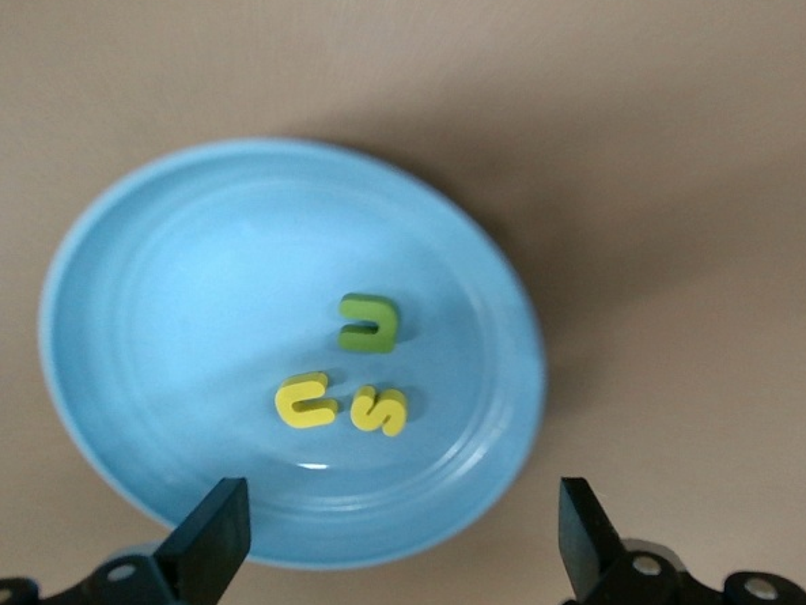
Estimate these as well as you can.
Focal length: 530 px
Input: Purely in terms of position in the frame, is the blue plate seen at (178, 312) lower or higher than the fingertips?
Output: higher
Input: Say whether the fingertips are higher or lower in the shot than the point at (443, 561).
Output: higher
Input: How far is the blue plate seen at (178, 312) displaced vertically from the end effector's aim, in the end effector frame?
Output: 0.05 m up
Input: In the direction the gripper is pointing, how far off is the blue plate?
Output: roughly 0.06 m
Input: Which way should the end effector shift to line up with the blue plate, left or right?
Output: left
